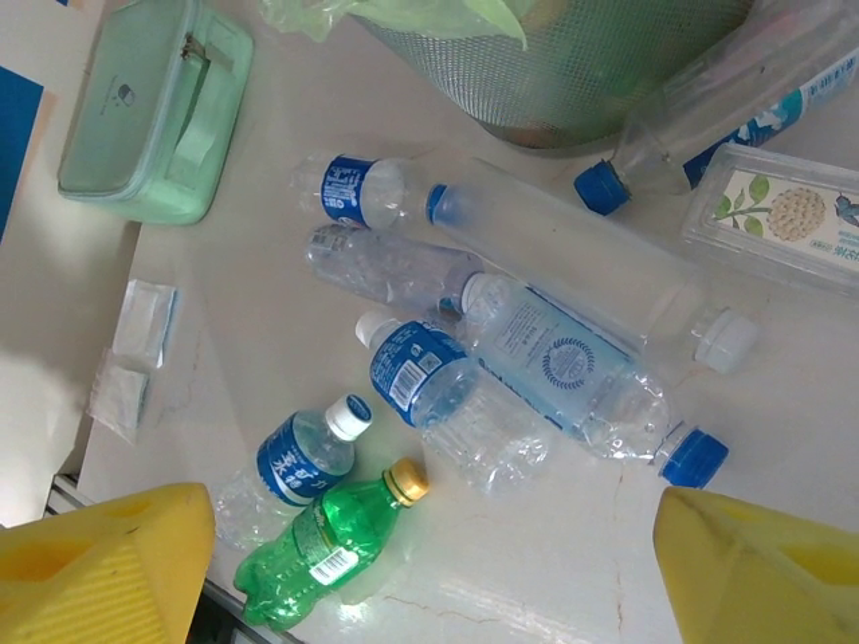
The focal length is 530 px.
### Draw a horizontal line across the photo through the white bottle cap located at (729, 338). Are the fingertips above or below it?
below

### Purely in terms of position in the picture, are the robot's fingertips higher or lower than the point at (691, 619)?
higher

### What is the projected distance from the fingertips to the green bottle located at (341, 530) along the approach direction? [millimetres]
187 mm

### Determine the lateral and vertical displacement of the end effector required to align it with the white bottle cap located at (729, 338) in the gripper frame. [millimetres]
147 mm to the right / 52 mm down

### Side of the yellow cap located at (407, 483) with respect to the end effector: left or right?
left

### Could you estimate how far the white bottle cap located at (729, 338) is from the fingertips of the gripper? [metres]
0.225 m

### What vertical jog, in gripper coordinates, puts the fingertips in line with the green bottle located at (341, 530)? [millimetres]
217 mm down

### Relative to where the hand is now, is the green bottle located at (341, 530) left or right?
left

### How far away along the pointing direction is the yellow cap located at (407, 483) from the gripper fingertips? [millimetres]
208 mm

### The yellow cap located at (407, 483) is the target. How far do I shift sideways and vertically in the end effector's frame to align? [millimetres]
17 mm to the left / 193 mm down

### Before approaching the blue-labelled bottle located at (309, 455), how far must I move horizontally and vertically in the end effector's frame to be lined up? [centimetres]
8.9 cm to the left / 18.6 cm down

